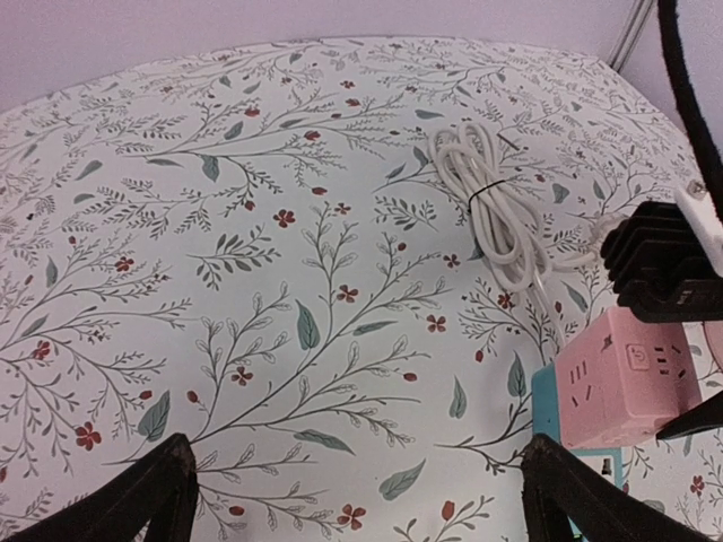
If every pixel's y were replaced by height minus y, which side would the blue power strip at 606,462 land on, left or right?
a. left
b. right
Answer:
b. right
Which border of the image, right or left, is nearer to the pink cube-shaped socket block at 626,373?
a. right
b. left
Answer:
a. right
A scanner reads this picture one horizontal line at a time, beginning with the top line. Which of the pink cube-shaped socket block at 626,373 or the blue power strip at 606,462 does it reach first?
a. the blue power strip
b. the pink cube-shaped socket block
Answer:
b. the pink cube-shaped socket block
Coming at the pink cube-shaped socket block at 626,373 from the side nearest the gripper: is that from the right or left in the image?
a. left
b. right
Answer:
a. left
